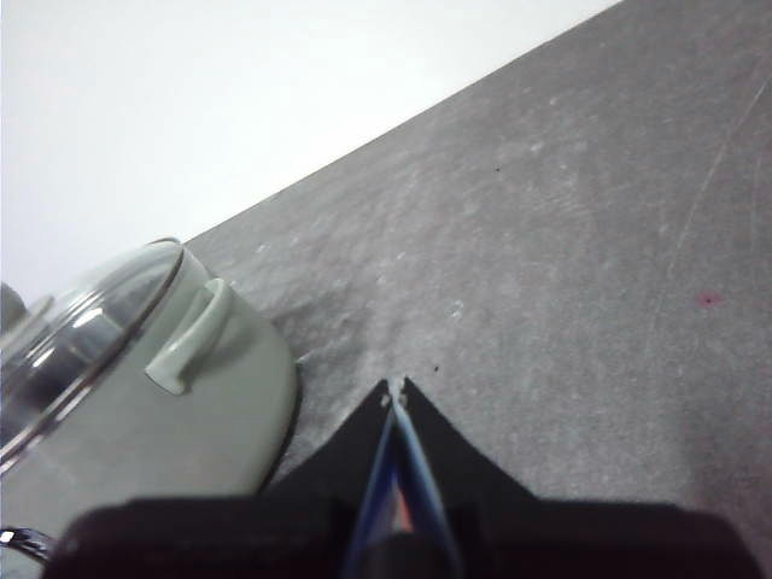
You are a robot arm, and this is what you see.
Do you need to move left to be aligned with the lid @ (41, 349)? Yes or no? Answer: Yes.
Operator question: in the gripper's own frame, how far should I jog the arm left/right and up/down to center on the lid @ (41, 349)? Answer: Left 25 cm, down 11 cm.
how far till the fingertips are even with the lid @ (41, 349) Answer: Approximately 23 cm.
